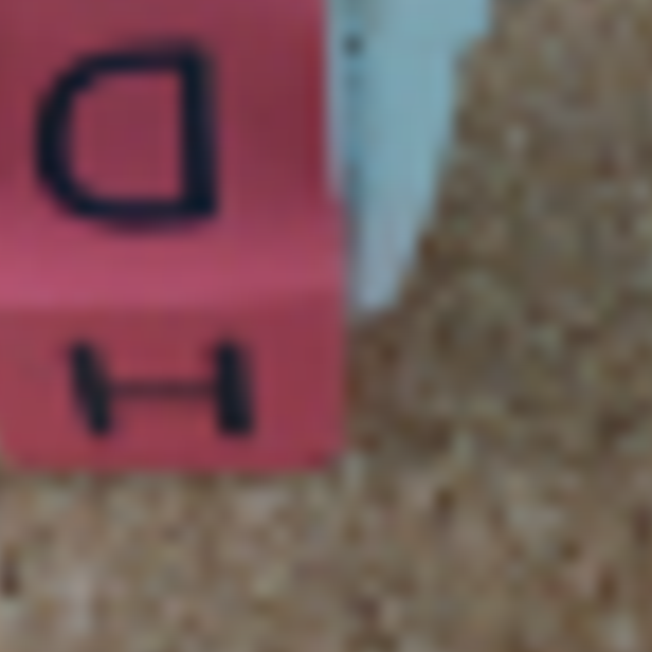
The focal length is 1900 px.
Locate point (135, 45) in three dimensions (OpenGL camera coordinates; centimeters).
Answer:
(-1.7, 2.5, -16.9)

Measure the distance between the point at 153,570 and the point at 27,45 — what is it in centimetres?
5.3

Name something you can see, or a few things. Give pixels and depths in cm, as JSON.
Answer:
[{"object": "small reddish-pink cube", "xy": [153, 244], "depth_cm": 16.3}]

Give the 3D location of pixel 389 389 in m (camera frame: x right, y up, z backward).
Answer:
(0.006, -0.006, -0.196)

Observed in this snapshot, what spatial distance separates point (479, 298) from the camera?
0.657 feet

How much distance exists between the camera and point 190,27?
170mm

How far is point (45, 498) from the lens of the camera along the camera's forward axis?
0.191 metres

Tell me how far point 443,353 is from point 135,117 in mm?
47

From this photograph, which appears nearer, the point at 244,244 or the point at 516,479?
the point at 244,244

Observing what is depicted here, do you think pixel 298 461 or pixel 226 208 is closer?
pixel 226 208

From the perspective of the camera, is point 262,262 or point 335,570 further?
point 335,570

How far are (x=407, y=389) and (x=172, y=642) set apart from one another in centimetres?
3.5

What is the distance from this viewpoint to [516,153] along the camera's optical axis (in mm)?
208

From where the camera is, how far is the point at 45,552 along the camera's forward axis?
0.188 meters

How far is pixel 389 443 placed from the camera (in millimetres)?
193

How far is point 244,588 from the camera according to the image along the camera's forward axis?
0.186 metres

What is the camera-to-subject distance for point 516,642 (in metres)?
0.183
